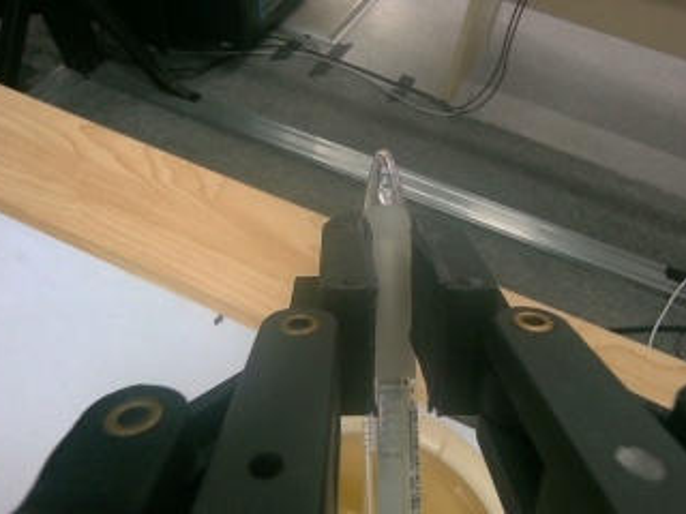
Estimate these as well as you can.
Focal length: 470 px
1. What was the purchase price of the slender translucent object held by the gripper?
The photo cannot show that.
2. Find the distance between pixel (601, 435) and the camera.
5 cm
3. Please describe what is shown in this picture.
A black gripper holds a slender, translucent, pen-like object upright above a round pale container, with a wood-edged white surface and a grey floor with cables behind it.
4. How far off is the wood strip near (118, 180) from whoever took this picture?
33 cm
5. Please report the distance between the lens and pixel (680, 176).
130 cm
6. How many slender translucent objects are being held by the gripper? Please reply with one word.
One
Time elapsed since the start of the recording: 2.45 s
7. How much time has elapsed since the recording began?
The elapsed time is 2.45 s.
